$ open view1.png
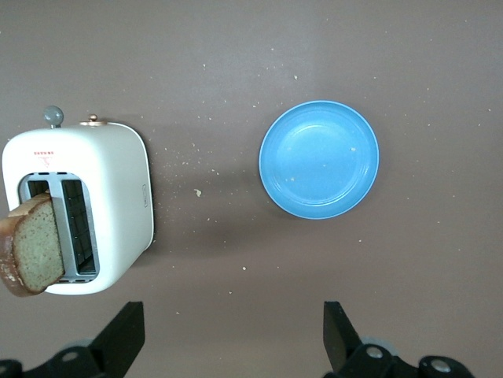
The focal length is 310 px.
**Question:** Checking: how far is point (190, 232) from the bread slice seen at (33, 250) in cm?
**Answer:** 25.2 cm or so.

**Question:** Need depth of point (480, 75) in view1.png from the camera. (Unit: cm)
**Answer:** Its depth is about 49.6 cm.

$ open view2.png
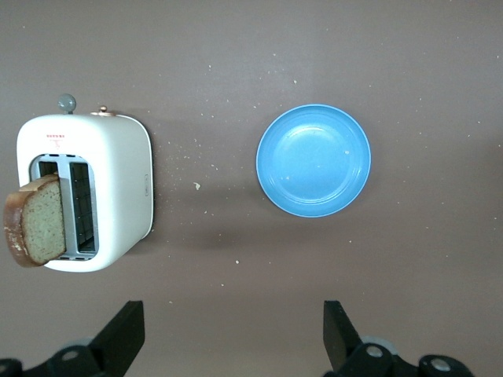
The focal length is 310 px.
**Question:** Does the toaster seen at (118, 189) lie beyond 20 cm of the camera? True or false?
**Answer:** true

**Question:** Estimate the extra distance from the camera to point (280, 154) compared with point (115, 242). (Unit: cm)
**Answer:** It's 11.3 cm farther away.

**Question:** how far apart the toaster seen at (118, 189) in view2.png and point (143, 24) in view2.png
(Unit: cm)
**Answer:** I get 29.1 cm.

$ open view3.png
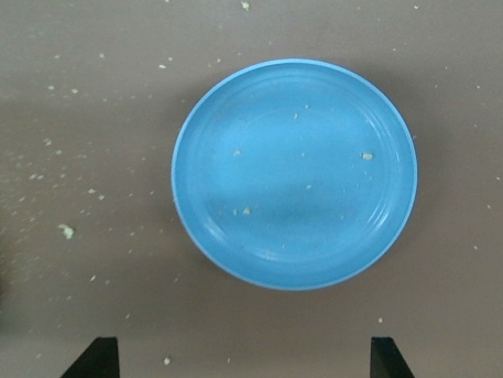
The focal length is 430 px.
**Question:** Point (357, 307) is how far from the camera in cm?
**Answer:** Roughly 41.3 cm.

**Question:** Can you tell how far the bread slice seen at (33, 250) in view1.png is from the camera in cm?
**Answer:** Maybe 34.8 cm.

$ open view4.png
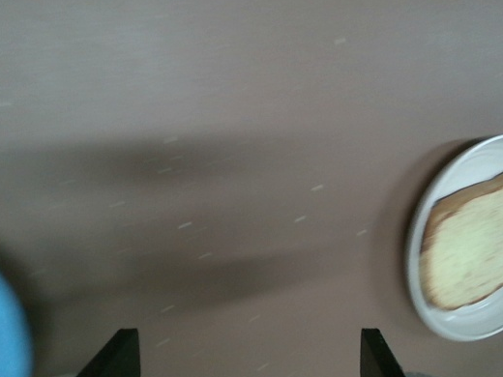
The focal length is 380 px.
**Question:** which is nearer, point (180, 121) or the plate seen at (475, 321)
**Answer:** Point (180, 121) is nearer.

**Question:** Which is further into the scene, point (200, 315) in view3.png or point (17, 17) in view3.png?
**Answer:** Point (200, 315) in view3.png is deeper.

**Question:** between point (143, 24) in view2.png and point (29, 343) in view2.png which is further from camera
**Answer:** I think point (29, 343) in view2.png.

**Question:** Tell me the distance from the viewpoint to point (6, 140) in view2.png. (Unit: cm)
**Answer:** Roughly 55.3 cm from the viewpoint.

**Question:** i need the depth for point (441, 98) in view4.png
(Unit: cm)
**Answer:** 31.4 cm from the camera.

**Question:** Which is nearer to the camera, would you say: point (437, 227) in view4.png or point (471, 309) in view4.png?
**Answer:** The closer one is point (437, 227) in view4.png.

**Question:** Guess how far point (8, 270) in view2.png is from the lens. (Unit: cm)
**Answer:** It's roughly 60.9 cm from the lens.

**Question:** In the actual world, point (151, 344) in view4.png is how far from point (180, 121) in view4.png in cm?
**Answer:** Straight line: 16.4 cm.

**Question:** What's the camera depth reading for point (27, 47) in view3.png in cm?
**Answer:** It's roughly 34.4 cm from the lens.

